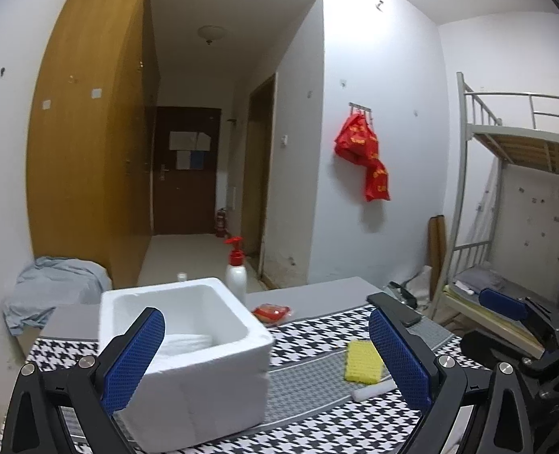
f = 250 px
Input: quick q: pixel (172, 130) under 500 cm from the cam? Reply YES or NO.
Output: YES.
Input: Given pixel (233, 84) and pixel (410, 199), return the one farther from the camera.
Output: pixel (233, 84)
Input: Camera-to-pixel (93, 94) range (cm)? Just the number.
Output: 95
